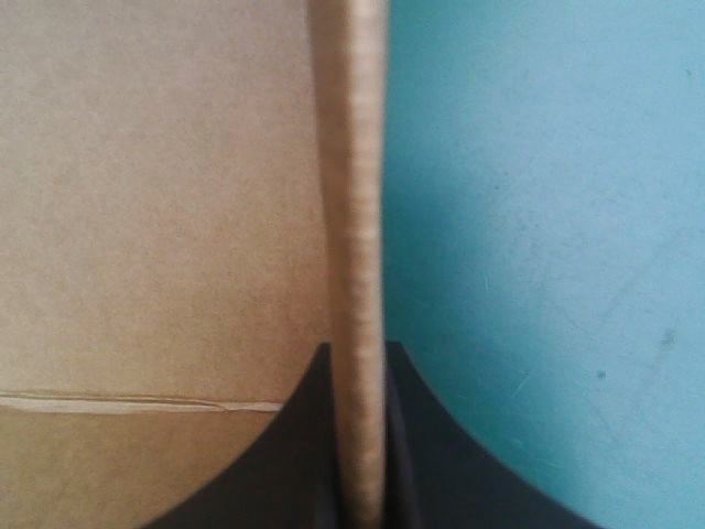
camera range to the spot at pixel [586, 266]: 0.298 metres.
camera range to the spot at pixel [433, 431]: 0.083 metres.
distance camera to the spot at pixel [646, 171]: 0.297 metres.
